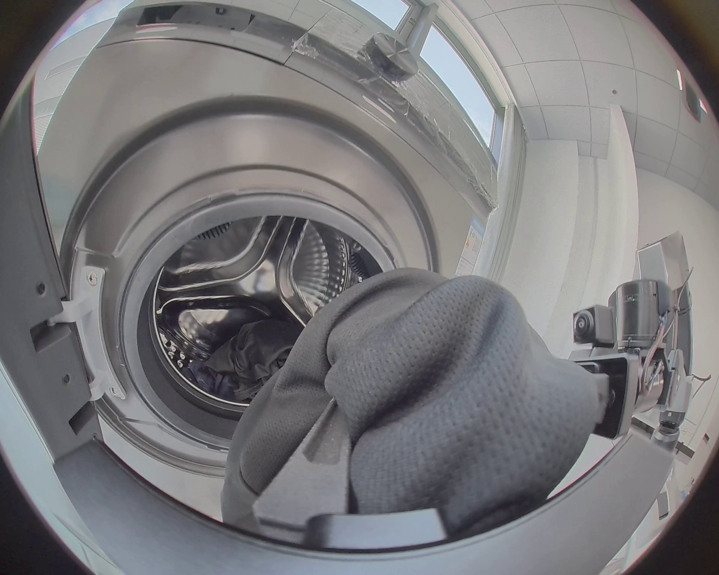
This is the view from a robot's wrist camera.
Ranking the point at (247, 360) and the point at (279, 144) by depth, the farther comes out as the point at (247, 360).
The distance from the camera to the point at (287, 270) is 430mm.
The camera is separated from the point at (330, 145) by 141mm.
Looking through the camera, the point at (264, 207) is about 129mm away.
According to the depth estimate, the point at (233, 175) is 114mm from the camera.
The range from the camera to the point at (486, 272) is 1604mm.
